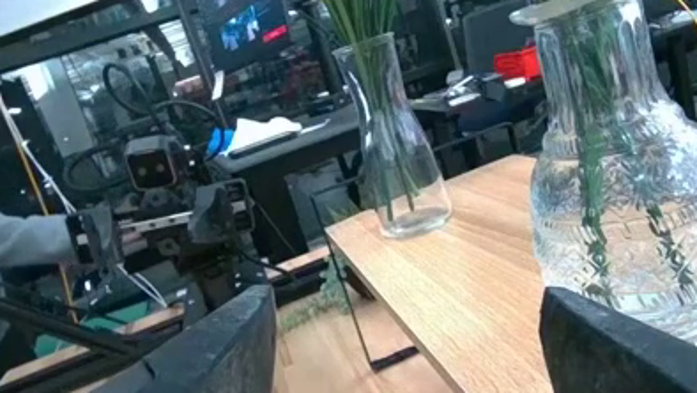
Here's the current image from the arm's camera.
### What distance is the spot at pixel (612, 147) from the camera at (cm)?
19.4 centimeters.

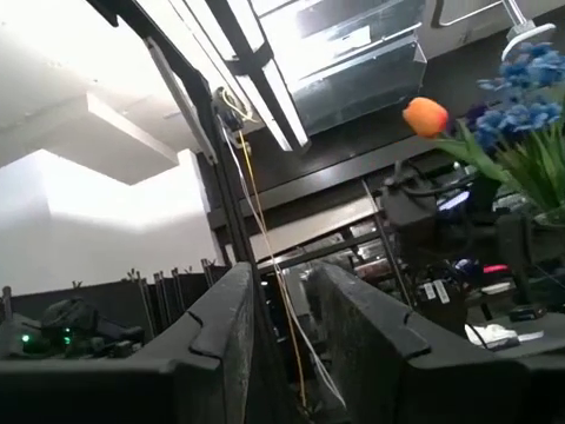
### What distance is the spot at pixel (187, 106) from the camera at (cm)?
80.2 centimeters.

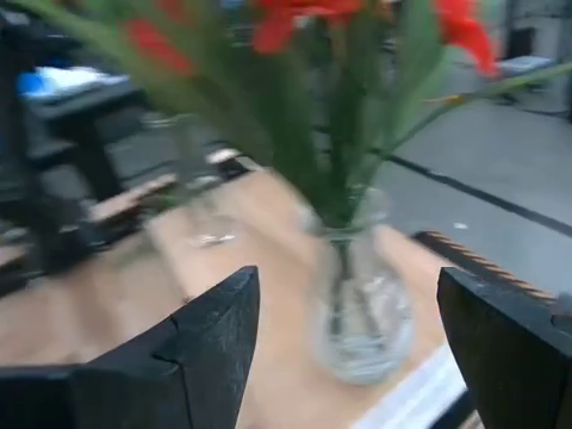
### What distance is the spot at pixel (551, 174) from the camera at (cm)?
205.0 centimeters.

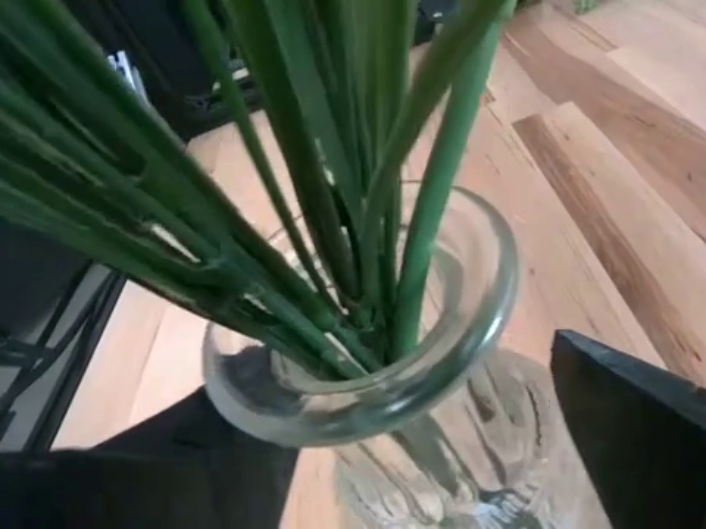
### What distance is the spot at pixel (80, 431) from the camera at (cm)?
28.4 centimeters.

